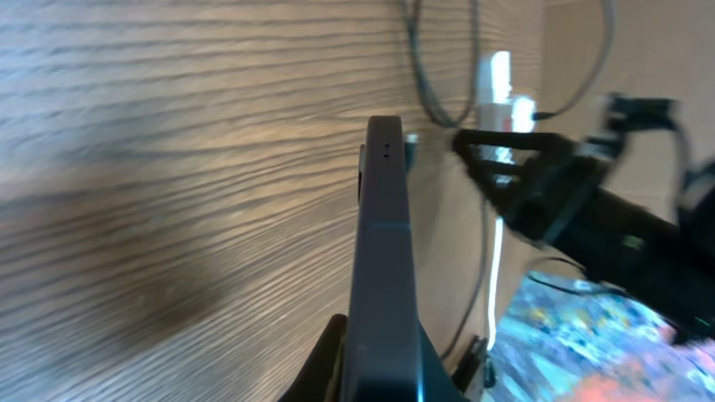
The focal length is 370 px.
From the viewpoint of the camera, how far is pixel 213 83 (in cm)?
17.8

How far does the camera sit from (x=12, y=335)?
0.126 metres

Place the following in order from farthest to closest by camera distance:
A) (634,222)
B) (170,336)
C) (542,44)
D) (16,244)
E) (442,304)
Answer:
(542,44) → (442,304) → (634,222) → (170,336) → (16,244)

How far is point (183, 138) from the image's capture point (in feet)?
0.554

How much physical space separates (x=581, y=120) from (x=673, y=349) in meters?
0.530

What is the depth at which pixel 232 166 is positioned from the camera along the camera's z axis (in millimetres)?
191

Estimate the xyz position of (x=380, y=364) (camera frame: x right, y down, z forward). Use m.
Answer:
(0.004, 0.027, 0.060)

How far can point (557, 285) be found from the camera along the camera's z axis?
2.935 ft

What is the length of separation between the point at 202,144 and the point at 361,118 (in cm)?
13.2

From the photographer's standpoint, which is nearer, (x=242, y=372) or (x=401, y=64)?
(x=242, y=372)

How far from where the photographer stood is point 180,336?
0.580ft

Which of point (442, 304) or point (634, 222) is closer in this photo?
point (634, 222)

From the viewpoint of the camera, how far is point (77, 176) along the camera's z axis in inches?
5.39

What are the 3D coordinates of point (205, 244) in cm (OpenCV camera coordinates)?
(-7.5, 2.1, 18.3)

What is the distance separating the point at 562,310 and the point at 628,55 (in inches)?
22.93

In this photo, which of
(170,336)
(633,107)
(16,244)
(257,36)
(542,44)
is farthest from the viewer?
(542,44)

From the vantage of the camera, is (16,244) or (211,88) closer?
(16,244)

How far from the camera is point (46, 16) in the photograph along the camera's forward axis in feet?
0.412

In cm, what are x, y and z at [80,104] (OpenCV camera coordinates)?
(-10.1, -3.5, 13.5)

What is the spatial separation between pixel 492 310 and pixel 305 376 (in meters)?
0.650

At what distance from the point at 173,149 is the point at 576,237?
258 millimetres

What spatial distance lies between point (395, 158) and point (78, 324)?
0.137 meters

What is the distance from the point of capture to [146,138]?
155mm
